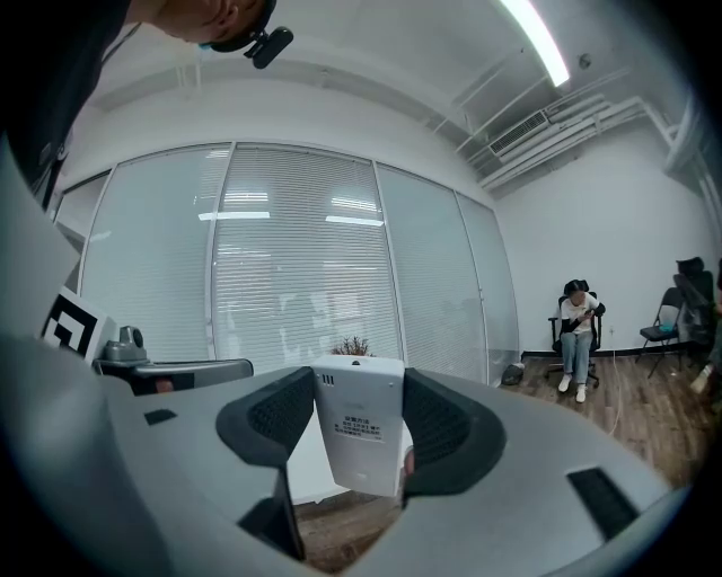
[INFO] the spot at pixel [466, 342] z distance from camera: 1.32 m
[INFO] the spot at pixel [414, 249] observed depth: 1.25 m
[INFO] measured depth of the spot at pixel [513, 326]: 1.77 m
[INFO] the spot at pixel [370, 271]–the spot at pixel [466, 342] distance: 1.08 m
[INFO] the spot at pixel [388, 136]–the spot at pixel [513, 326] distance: 2.74 m
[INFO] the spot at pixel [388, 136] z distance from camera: 1.43 m
